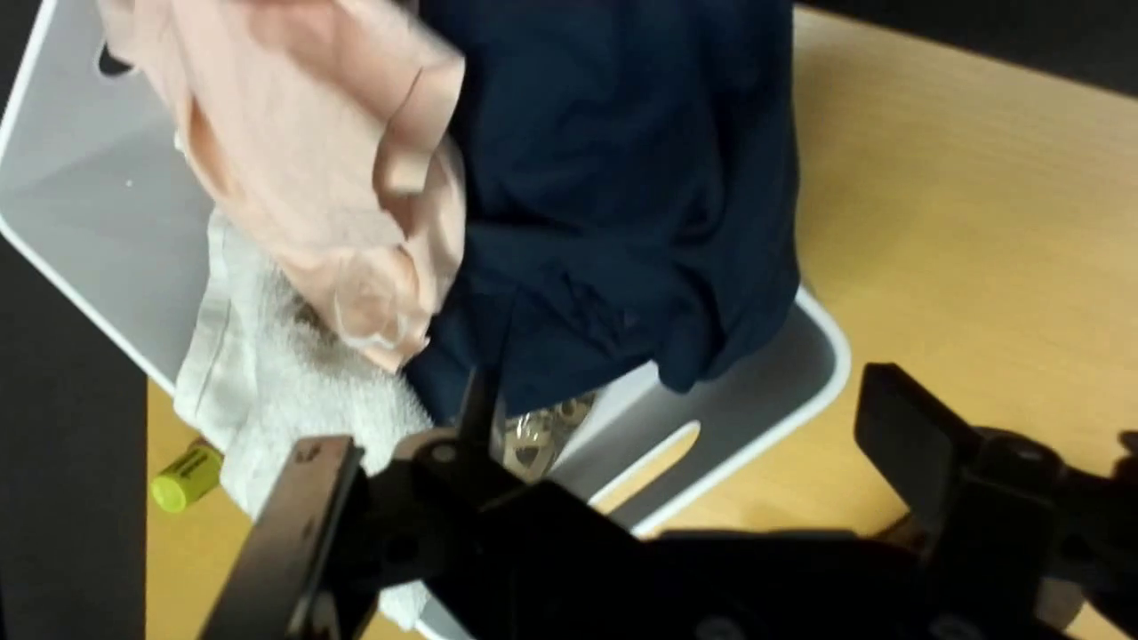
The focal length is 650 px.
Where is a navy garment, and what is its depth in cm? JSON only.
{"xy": [622, 127], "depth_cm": 23.7}
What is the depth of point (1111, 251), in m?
0.365
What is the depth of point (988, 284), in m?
0.389
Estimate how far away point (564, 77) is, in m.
0.238
